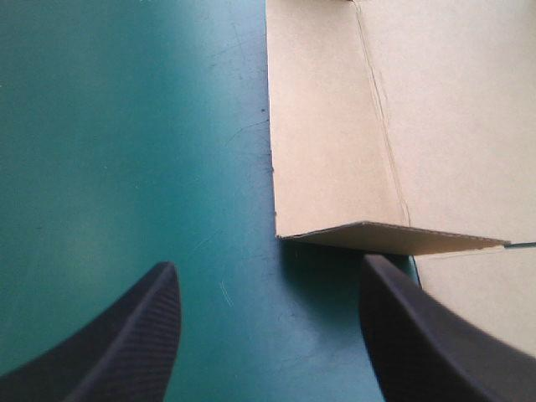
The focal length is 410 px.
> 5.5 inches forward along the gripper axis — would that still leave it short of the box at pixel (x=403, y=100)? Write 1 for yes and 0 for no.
1
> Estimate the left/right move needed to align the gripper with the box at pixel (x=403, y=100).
Right 11.9 centimeters.
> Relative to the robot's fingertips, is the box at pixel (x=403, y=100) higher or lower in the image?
Higher.
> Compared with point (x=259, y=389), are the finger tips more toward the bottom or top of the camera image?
Top.
